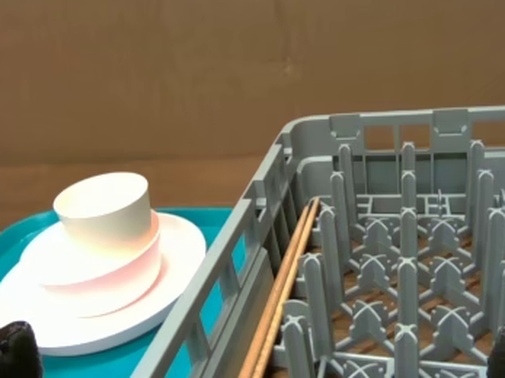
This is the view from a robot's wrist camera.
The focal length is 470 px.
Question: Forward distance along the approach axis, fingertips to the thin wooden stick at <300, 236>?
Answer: about 28.5 centimetres

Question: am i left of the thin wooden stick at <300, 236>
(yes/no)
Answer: yes

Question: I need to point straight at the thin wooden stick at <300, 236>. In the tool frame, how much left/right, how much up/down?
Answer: 3.2 centimetres to the right / 15.0 centimetres down

